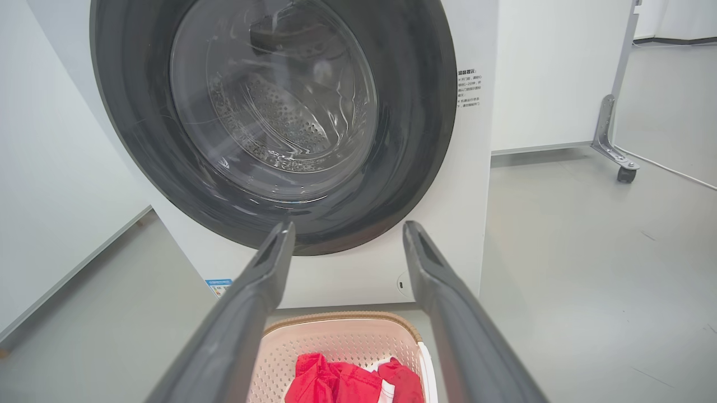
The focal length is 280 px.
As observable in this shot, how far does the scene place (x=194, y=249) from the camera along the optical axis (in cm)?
56.3

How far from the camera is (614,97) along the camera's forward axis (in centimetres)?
90.6

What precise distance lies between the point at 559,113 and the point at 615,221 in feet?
1.429

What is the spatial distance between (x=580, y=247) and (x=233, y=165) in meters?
0.821

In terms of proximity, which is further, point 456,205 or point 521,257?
point 521,257

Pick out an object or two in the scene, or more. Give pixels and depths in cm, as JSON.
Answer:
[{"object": "basket", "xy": [336, 342], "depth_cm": 48.6}]

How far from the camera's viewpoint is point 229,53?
39.0cm

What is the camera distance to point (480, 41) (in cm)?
34.7

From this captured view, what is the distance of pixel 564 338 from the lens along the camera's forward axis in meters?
0.501

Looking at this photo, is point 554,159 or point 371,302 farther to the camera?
point 554,159

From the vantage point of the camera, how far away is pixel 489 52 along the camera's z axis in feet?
1.158

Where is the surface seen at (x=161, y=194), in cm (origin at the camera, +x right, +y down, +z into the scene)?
(-35.6, -5.1, 49.2)

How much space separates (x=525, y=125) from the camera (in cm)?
97.7

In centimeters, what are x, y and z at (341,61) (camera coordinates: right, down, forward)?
(-2.4, -22.2, 37.8)

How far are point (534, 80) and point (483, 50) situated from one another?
73.3cm

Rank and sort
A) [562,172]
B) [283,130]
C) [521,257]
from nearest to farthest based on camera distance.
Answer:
[283,130], [521,257], [562,172]

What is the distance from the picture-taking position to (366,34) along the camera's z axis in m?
0.339

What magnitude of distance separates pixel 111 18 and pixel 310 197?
34.1cm
